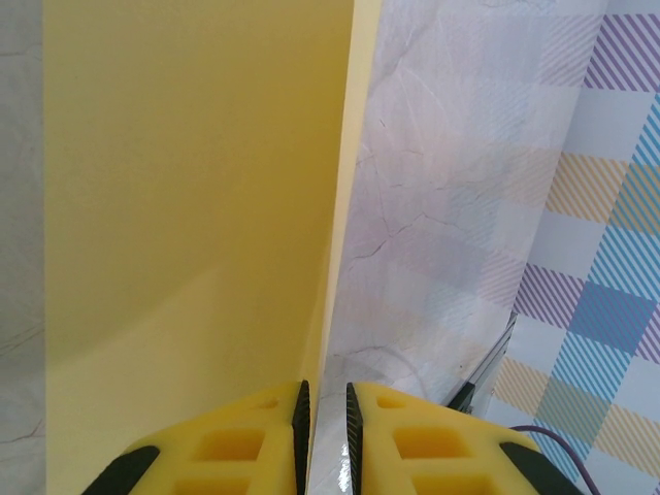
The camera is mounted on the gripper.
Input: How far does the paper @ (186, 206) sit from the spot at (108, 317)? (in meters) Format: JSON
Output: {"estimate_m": 0.033}
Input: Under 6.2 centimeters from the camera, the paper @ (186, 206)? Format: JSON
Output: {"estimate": false}
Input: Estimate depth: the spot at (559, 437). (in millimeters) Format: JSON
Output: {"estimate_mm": 654}
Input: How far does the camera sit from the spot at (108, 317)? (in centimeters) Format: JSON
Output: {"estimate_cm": 9.9}
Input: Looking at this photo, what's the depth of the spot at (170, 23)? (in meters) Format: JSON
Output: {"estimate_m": 0.089}
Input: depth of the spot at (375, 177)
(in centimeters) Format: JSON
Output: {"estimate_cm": 17.8}
